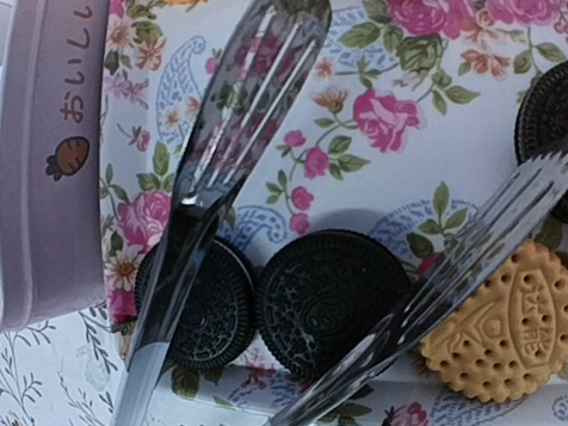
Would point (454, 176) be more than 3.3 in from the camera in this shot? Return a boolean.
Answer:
true
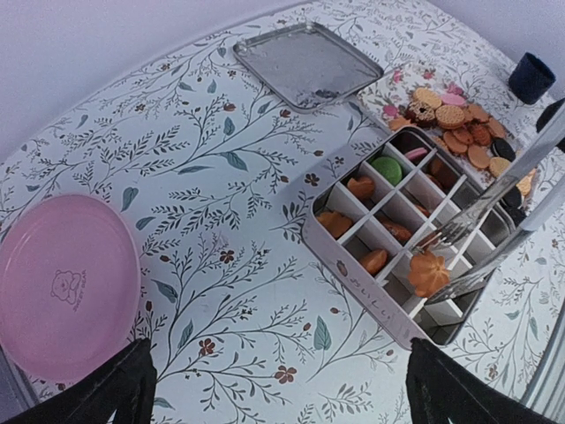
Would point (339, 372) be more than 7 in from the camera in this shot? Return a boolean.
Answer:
true
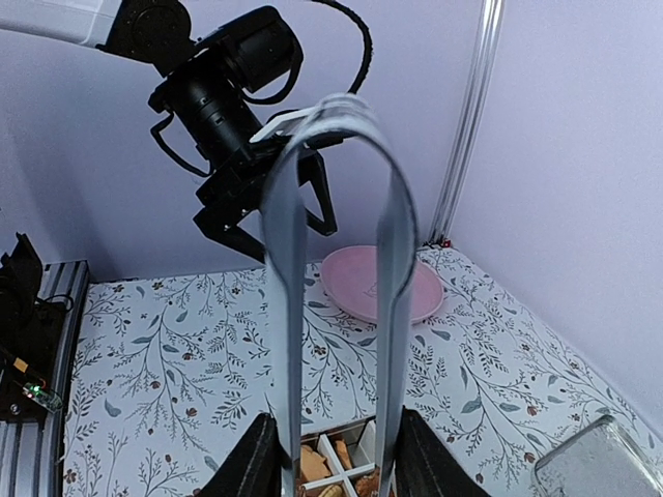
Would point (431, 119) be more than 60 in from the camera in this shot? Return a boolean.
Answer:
false
